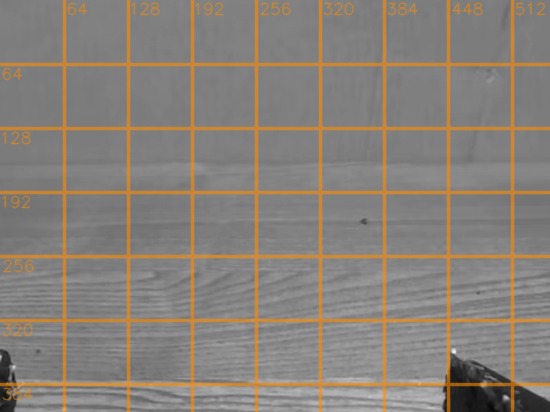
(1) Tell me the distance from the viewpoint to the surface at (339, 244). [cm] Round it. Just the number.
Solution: 45
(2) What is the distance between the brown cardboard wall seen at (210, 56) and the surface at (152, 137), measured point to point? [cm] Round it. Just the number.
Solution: 14
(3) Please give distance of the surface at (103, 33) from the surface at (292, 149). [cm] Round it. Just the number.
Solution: 29
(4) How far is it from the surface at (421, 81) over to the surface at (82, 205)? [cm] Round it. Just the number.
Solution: 45
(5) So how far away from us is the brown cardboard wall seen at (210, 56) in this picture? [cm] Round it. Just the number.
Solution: 56
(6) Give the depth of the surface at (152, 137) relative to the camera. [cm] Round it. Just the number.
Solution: 61
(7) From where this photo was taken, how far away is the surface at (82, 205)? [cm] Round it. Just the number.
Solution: 51
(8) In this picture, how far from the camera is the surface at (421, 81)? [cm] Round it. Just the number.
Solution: 59
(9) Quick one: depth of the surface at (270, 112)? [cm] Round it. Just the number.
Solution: 60
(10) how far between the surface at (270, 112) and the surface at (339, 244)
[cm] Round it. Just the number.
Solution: 23
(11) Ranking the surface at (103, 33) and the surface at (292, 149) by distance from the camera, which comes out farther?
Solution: surface at (292, 149)
